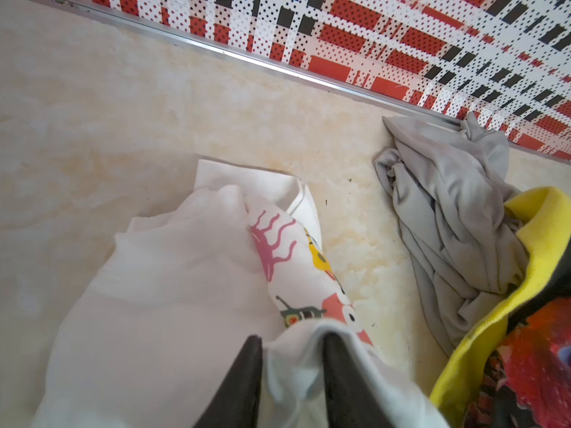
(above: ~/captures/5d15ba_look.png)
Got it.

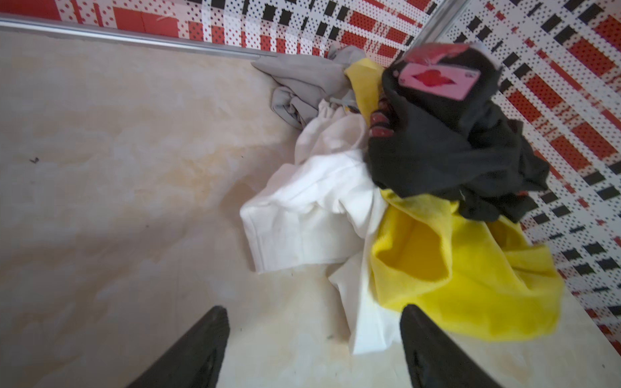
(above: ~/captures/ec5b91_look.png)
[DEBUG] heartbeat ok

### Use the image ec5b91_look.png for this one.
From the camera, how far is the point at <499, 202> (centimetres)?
20.8 cm

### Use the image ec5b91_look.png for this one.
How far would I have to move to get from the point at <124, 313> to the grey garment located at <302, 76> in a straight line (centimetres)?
27.9 cm

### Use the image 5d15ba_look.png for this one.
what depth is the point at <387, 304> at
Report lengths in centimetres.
24.9 cm

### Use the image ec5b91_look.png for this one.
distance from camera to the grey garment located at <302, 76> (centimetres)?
28.9 cm

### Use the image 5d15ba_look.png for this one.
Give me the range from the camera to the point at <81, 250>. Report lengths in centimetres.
18.8 cm

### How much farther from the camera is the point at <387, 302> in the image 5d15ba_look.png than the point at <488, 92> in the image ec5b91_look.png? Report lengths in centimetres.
9.6 cm

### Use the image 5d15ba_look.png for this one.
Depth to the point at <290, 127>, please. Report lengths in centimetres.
29.5 cm

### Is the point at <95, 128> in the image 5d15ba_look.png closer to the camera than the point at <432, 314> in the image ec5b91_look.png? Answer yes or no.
no

